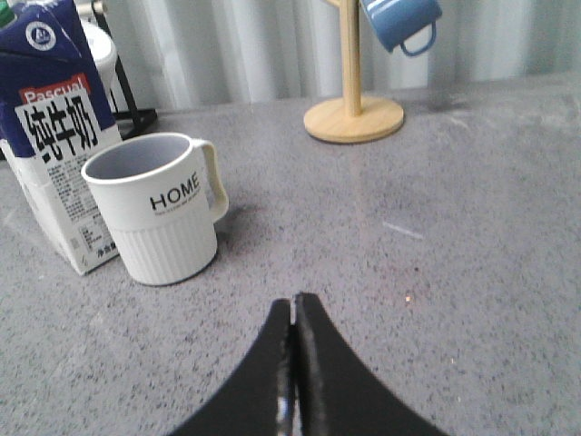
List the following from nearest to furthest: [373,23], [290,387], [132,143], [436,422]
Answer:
[290,387] → [436,422] → [132,143] → [373,23]

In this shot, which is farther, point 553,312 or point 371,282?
point 371,282

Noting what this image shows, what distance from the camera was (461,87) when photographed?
645mm

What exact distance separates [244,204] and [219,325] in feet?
0.53

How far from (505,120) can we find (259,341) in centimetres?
52.9

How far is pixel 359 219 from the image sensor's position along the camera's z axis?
0.40m

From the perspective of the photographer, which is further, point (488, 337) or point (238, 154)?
point (238, 154)

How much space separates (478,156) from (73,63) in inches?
15.04

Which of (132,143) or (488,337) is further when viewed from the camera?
(132,143)

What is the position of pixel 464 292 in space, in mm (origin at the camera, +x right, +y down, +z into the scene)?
(119, 57, 304)

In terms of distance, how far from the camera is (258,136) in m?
0.59

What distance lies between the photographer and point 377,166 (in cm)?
47.6

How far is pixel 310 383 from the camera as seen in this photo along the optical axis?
0.08 m

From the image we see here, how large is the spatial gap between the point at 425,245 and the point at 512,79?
0.42m

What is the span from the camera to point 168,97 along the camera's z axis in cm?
76.8

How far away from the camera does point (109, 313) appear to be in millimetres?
335

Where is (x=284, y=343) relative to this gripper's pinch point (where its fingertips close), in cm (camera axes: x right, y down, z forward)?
(-0.4, -0.5, -2.8)

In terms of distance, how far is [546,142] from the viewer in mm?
471

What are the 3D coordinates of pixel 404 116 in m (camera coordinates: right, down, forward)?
(0.152, -0.118, 0.583)

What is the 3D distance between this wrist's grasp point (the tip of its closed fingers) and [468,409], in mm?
164

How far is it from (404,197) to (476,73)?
390 mm

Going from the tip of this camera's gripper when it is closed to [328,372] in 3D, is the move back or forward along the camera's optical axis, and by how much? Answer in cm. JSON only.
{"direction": "back", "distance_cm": 3.9}

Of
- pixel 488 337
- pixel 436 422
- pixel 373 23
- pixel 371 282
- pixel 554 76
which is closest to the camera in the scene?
pixel 436 422

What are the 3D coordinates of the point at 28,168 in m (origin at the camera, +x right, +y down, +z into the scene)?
(-0.190, -0.029, 0.330)

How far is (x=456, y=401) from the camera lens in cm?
23.7

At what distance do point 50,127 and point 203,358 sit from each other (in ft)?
0.66

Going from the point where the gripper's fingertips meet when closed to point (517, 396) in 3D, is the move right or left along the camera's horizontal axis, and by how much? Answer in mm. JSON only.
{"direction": "right", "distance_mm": 117}
